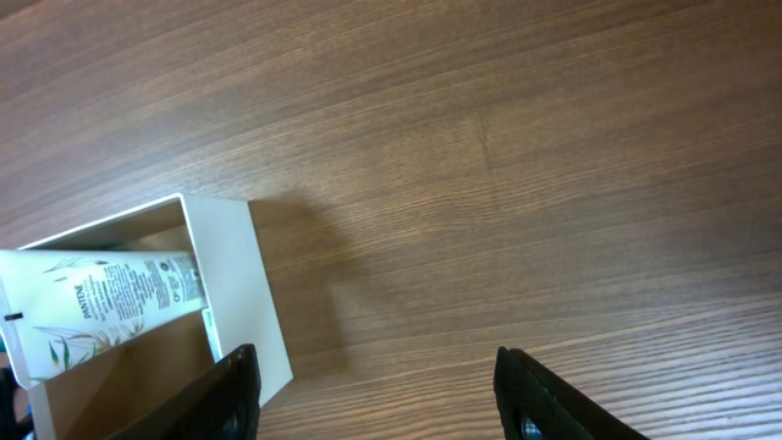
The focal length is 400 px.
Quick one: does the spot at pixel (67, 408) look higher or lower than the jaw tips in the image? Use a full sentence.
In the image, the spot at pixel (67, 408) appears lower than the jaw tips.

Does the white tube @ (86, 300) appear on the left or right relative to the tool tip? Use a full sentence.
From the hand's current position, the white tube @ (86, 300) is to the left.

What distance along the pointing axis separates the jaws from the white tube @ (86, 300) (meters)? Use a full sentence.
Along the gripper's pointing direction, the white tube @ (86, 300) lies ahead of the fingertips by 0.123 m.

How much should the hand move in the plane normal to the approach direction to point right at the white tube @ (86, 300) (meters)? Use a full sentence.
The in-plane displacement from the gripper axis to the white tube @ (86, 300) amounts to 0.183 m to the left and 0.072 m down.

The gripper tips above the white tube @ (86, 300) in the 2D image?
No.

